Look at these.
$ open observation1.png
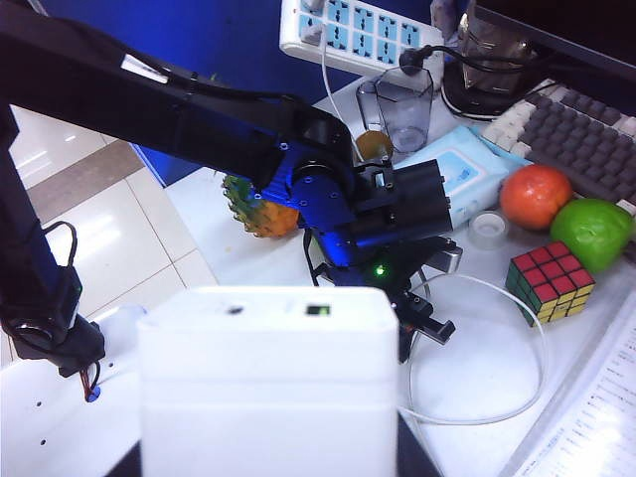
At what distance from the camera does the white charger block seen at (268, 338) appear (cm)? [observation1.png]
It's roughly 7.7 cm from the lens.

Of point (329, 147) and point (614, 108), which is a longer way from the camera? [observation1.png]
That would be point (614, 108).

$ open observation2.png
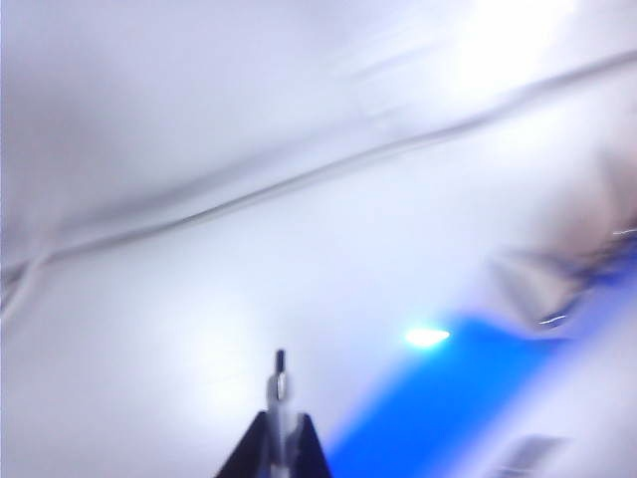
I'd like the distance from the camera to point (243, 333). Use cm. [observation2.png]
The camera is 19.3 cm from point (243, 333).

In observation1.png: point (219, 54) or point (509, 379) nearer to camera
Point (509, 379), I think.

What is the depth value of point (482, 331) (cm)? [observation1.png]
Somewhere near 49.2 cm.

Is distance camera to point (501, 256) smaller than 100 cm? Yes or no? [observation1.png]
Yes.

